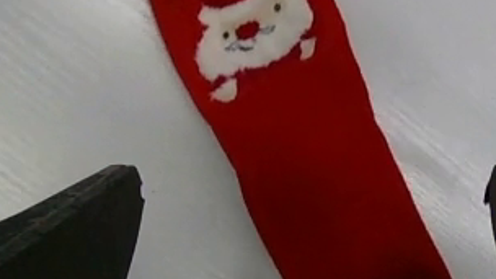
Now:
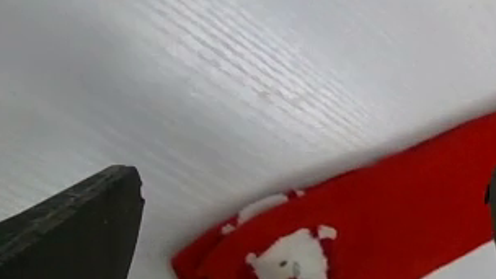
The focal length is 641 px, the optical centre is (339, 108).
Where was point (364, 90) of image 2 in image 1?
[469, 214]
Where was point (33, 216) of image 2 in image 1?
on the gripper
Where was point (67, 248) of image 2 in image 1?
on the gripper
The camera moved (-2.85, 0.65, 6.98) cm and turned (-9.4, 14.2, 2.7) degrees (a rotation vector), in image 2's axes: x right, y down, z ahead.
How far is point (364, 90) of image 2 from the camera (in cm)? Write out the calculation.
Match in image 1: (469, 214)
Lens distortion: small
Corrected for the turn = (469, 214) rotated by (9.4, -14.2, -2.7) degrees = (310, 104)
Parallax in x = 310 - 364 = -54 px
Pixels from centre = 310 - 339 = -29 px
Depth = (focal length × move right - pixels from centre × move ahead) / parallax = (641 × (-2.85) - (-29) × 6.98) / (-54) = (-1826.85 - (-202.42)) / (-54) = -1624.43 / (-54) = 30.1 cm
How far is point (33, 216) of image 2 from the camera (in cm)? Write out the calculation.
Match in image 1: it moves with the camera, so can't triangulate
Depth ≈ 11.0 cm
